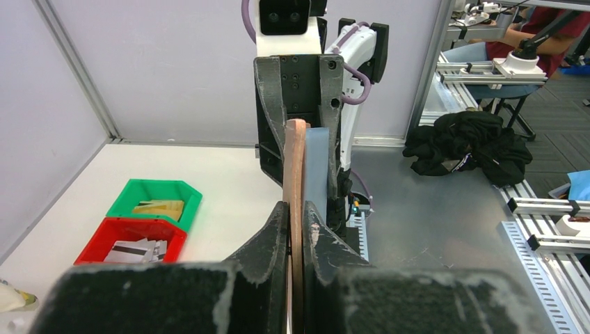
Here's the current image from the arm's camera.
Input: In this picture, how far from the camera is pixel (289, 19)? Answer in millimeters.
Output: 252 mm
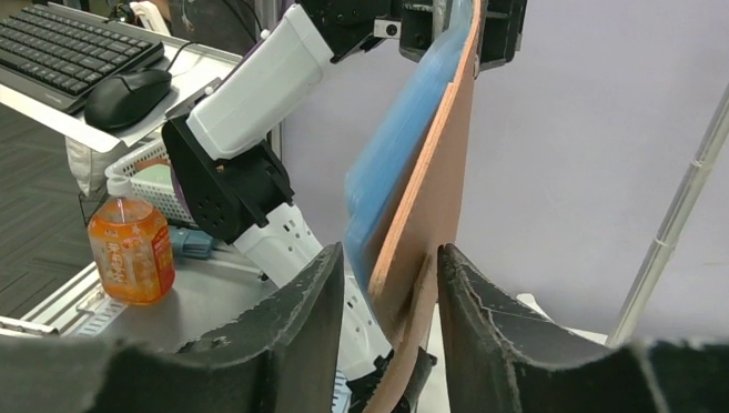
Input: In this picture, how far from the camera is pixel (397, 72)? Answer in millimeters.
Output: 686 mm
